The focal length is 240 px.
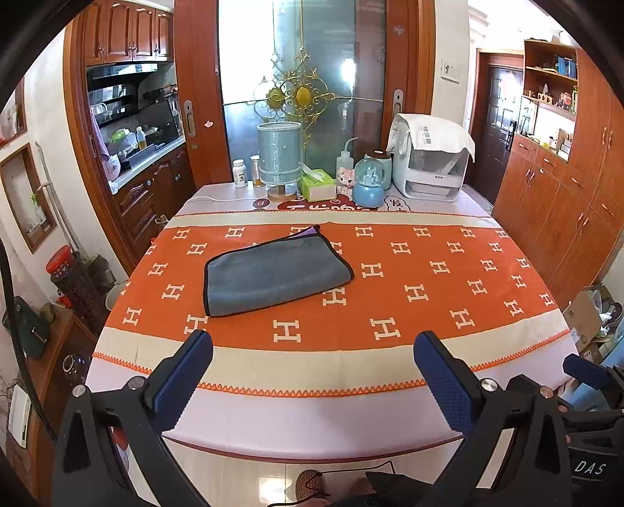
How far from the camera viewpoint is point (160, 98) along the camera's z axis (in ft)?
5.26

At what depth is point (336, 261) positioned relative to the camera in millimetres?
502

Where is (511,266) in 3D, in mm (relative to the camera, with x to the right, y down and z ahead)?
(583, 7, 515)

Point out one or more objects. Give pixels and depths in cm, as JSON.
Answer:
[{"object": "grey towel", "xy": [273, 273], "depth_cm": 49.1}, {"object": "table", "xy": [507, 273], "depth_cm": 49.3}]

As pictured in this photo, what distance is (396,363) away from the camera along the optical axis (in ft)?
1.15

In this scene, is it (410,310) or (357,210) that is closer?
(410,310)

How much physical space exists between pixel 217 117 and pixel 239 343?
2.672 feet

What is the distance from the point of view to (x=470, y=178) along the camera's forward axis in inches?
111.10

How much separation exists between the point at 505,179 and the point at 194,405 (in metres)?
2.71

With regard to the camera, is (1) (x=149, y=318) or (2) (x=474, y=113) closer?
(1) (x=149, y=318)

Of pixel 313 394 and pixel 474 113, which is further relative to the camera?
pixel 474 113

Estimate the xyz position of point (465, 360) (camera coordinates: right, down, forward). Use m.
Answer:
(0.277, 0.173, 0.339)

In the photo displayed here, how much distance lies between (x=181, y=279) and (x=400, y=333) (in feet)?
1.57

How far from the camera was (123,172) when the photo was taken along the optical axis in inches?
47.75

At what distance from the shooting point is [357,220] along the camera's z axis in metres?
0.67

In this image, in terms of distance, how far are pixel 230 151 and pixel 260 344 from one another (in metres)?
0.79

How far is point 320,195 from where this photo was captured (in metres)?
0.74

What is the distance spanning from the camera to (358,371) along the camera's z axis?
346 mm
